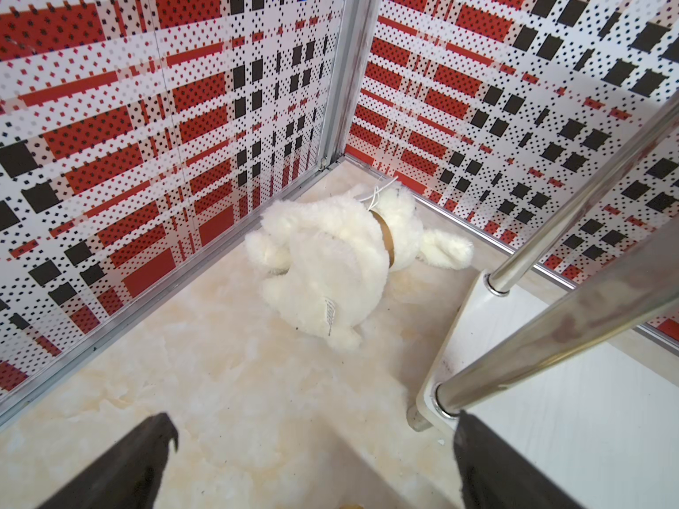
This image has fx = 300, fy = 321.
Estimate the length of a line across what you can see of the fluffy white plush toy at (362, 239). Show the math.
Actual span ≈ 21.2 cm
Edge pixels: (272, 307), (415, 201)
Apparent span = √((415 − 272)² + (307 − 201)²) = 178 px
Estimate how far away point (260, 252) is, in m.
0.35
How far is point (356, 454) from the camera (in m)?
0.29
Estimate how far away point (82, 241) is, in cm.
29.3
